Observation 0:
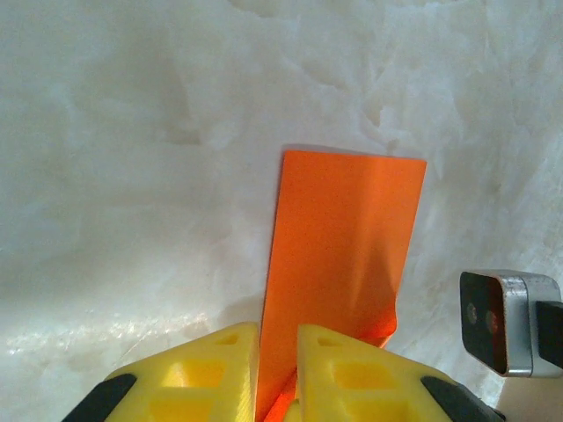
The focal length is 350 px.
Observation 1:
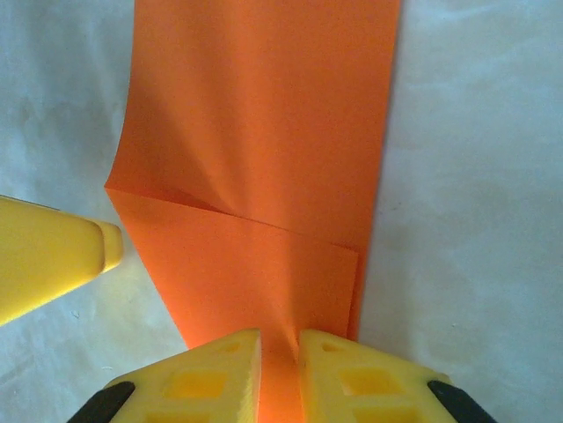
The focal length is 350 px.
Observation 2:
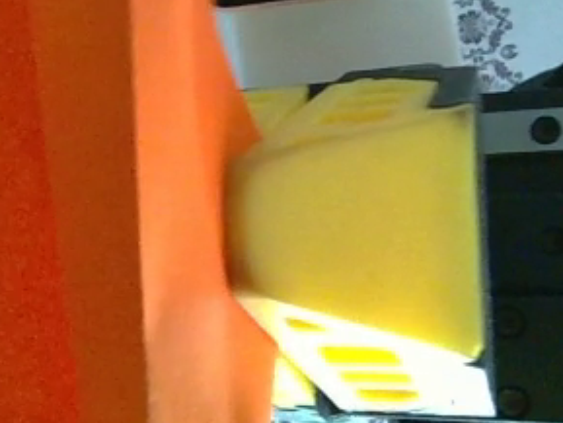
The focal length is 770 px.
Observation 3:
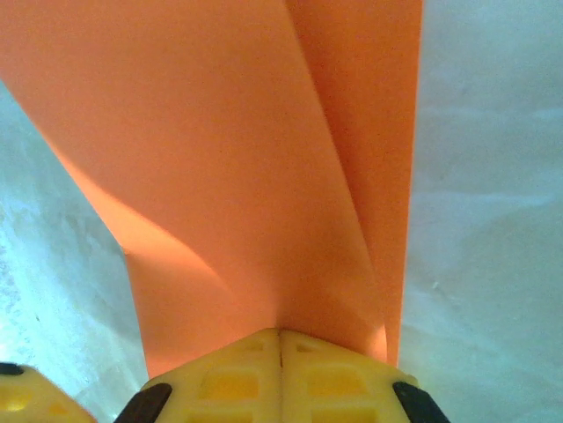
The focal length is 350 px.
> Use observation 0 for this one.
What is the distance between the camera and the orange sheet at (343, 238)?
163 millimetres
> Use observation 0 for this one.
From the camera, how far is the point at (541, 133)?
275 millimetres
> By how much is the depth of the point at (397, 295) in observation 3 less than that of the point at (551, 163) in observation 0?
243 millimetres
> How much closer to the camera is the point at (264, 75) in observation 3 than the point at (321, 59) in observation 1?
21 millimetres
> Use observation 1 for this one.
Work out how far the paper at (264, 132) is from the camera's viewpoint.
97 millimetres
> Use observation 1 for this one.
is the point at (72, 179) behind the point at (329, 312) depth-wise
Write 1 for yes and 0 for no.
1
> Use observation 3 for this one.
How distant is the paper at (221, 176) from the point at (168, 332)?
64 millimetres
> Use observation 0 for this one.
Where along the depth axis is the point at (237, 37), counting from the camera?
108 millimetres
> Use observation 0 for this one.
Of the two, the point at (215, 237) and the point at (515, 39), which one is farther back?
the point at (515, 39)
